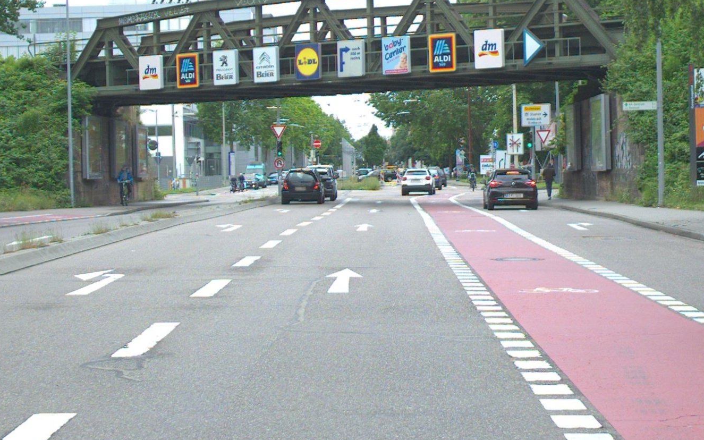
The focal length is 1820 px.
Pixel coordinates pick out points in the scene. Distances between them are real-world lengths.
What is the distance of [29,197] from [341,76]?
13708 millimetres

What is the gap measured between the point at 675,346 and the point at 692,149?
43102 millimetres

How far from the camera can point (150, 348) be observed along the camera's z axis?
1477 centimetres

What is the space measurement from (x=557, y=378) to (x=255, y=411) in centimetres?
262

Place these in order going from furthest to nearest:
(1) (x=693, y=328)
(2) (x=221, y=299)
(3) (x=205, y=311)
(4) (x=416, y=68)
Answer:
(4) (x=416, y=68) → (2) (x=221, y=299) → (3) (x=205, y=311) → (1) (x=693, y=328)

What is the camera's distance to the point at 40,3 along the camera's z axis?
59.2 meters

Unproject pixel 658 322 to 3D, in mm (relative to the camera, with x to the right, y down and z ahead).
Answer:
(2873, 951, 17034)

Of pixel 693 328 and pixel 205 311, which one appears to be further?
pixel 205 311

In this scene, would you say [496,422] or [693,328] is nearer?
[496,422]

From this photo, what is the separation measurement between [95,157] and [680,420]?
70382 mm

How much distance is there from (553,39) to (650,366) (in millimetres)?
55917

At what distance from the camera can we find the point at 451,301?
19647mm

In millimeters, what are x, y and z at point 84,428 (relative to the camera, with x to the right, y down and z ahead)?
(-1530, 1184, 10473)

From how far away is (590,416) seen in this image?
1093 cm

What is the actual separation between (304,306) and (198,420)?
811 cm

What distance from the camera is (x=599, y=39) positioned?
68.8m

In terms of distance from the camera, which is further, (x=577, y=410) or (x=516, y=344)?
(x=516, y=344)

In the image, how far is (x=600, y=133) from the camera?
76.3 meters

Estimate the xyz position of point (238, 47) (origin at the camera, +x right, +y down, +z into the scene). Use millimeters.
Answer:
(-4882, -7349, 78055)

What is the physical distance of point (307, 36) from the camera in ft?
250

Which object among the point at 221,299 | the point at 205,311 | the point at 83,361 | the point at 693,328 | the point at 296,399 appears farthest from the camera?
the point at 221,299

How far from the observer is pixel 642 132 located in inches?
2380

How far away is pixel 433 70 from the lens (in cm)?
7210
